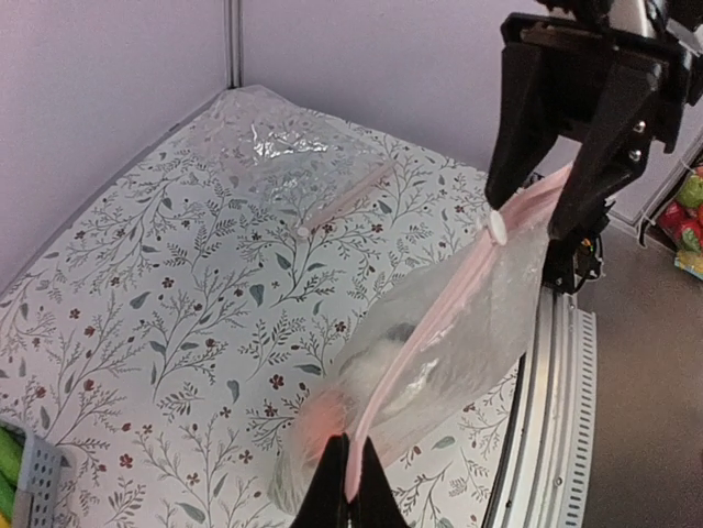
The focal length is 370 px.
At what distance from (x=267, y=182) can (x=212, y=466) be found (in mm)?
438

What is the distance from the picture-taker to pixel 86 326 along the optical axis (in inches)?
15.82

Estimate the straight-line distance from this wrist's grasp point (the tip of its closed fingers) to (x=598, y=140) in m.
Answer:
0.14

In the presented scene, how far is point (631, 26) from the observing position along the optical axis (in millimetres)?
127

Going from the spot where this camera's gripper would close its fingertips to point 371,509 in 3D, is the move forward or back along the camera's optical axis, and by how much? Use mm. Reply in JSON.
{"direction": "back", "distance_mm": 34}

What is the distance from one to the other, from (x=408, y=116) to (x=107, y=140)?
599mm

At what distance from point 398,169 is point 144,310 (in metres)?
0.48

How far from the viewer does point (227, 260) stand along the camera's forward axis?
498mm

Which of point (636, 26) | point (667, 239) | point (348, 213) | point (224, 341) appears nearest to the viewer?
point (636, 26)

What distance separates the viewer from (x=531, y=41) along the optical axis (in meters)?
0.15

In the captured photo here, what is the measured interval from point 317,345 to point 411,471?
0.18 metres

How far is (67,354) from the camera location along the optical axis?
37.2cm

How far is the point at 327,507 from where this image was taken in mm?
60

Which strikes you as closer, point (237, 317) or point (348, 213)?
point (237, 317)

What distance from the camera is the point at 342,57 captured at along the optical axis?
71.5 cm

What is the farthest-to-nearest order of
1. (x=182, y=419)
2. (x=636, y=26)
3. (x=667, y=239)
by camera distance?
(x=667, y=239) > (x=182, y=419) > (x=636, y=26)

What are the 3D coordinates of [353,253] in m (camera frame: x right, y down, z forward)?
(0.007, -0.008, 0.534)

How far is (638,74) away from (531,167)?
0.08 metres

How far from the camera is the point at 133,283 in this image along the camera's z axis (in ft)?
1.49

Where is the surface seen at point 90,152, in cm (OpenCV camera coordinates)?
(-43.7, -18.1, 51.6)

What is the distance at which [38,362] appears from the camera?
356mm

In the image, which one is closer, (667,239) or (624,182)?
(624,182)

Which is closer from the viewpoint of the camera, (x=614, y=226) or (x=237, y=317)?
(x=237, y=317)

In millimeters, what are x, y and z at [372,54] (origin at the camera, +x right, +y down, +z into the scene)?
(51, -416, 685)

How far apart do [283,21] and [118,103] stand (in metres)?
0.39

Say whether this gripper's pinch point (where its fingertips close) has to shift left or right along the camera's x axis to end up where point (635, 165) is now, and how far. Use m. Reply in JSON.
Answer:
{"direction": "right", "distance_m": 0.140}

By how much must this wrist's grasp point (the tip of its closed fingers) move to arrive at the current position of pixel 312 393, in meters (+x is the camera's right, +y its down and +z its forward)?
(-0.040, 0.098, 0.307)
